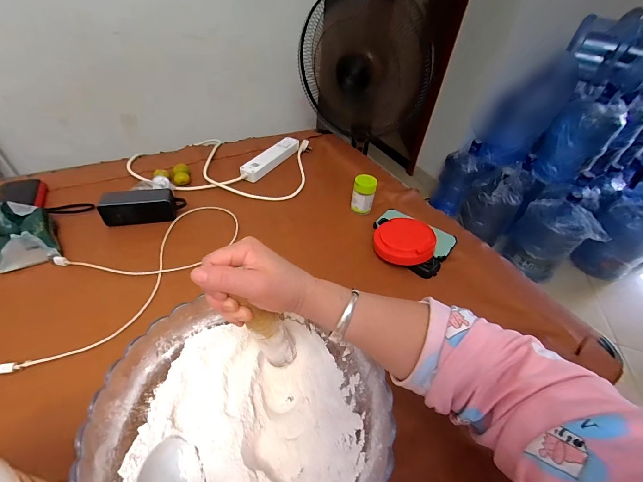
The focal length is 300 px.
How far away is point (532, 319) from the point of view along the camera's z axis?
19.98 inches

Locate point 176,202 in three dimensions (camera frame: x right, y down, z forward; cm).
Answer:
(-31.4, -8.4, 64.2)

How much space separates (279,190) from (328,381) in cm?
48.5

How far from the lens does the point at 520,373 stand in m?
0.241

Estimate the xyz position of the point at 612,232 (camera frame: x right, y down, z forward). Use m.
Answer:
(1.309, -0.036, 1.336)

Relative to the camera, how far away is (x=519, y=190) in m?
1.534

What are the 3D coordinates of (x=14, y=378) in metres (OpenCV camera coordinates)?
(-0.400, 0.178, 0.386)

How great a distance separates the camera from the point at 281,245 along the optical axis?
0.619 meters

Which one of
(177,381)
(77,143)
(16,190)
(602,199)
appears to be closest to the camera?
(177,381)

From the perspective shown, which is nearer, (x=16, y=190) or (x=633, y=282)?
(x=16, y=190)

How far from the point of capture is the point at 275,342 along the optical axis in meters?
0.338

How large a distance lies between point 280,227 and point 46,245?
406 millimetres

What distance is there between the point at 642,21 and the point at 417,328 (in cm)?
186.0

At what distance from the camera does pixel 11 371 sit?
388mm

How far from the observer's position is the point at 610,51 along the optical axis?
1386mm

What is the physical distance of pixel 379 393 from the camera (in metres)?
0.324

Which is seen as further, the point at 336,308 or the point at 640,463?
the point at 336,308

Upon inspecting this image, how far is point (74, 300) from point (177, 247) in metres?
0.177

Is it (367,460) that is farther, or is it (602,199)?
(602,199)

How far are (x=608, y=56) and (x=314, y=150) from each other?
1.542 m

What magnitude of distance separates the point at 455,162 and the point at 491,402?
174.5cm

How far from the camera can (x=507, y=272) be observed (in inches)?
22.92

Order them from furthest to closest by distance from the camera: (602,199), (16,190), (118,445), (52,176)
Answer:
(602,199) > (52,176) > (16,190) > (118,445)
